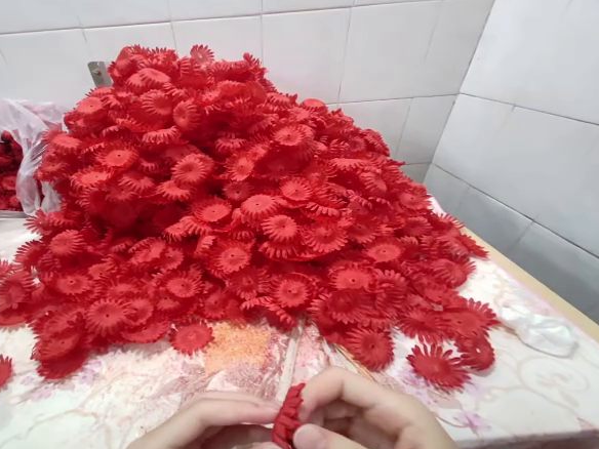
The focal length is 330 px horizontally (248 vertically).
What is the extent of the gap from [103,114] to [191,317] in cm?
30.3

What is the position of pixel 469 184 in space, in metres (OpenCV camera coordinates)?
(0.329, -0.109, 0.732)

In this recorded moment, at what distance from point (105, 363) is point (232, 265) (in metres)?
0.154

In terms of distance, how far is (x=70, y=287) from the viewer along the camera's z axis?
0.294 m

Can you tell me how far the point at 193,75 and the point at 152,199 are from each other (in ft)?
0.656

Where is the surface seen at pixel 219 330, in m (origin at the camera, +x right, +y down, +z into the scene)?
(-0.075, 0.130, 0.302)

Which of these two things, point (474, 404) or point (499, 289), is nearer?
point (474, 404)

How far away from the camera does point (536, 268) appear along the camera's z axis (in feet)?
2.186

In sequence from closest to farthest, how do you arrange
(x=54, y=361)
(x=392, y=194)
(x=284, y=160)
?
(x=54, y=361) < (x=284, y=160) < (x=392, y=194)

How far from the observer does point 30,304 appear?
286mm

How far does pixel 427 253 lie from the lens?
39.2 centimetres

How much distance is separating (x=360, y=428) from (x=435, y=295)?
186 mm

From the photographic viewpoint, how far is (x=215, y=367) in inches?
10.64

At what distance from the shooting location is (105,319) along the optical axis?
26.0 centimetres

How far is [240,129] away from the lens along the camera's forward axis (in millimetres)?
352

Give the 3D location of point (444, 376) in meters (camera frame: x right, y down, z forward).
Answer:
(0.104, 0.151, 0.289)

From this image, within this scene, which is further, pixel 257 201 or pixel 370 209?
pixel 370 209

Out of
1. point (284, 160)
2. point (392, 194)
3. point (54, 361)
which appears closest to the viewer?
point (54, 361)

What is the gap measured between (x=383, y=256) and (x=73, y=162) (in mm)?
367

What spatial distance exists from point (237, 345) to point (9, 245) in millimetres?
371

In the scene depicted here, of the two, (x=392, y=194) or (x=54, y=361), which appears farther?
(x=392, y=194)

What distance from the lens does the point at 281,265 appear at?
331 mm

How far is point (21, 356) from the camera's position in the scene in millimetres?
258
